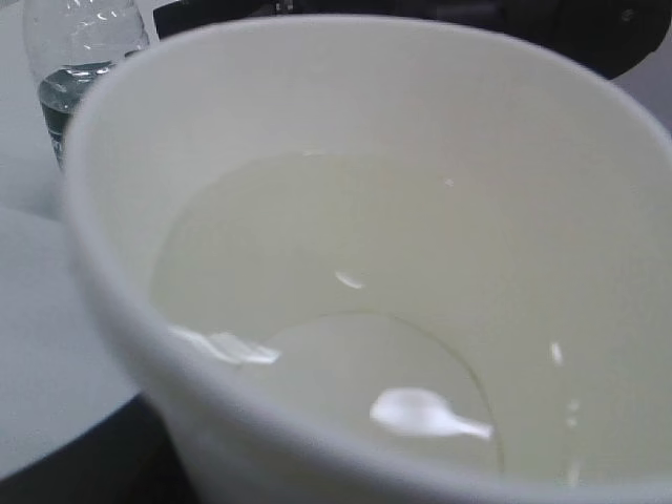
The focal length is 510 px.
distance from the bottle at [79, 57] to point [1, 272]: 12.7 cm.
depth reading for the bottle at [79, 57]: 27.2 cm.
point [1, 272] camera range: 29.2 cm.
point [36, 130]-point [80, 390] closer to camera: Point [80, 390].
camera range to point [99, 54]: 27.5 cm.
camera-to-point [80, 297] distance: 28.5 cm.
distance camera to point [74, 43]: 26.9 cm.
